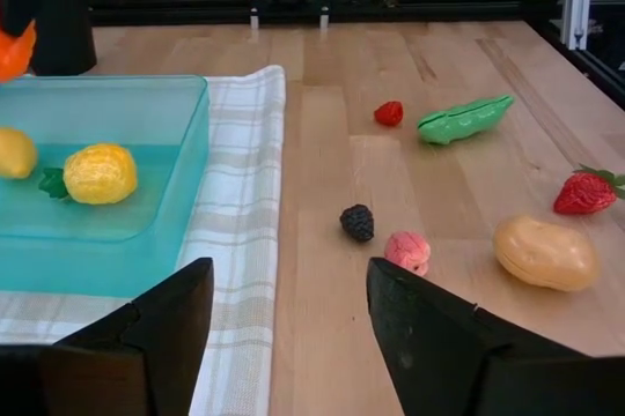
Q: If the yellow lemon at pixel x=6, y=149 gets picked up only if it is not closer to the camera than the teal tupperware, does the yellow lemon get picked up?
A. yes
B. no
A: A
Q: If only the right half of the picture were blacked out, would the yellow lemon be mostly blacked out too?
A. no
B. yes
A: A
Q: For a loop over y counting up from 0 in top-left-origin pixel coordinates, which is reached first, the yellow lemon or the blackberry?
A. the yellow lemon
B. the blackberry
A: A
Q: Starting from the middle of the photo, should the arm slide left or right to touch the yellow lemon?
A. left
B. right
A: A
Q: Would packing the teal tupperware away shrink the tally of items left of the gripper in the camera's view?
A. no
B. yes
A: B
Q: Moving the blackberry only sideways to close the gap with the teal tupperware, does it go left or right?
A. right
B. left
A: B
